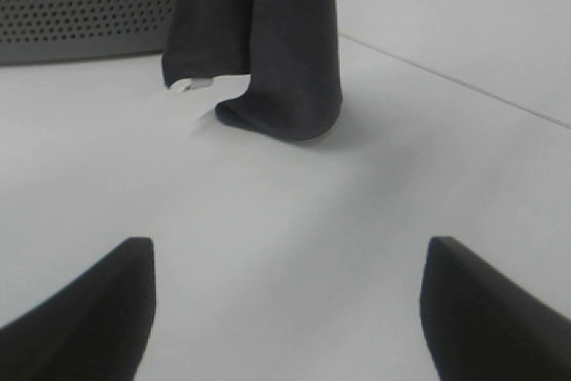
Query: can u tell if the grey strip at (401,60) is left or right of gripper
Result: Right
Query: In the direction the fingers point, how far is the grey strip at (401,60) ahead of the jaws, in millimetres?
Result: Approx. 362 mm
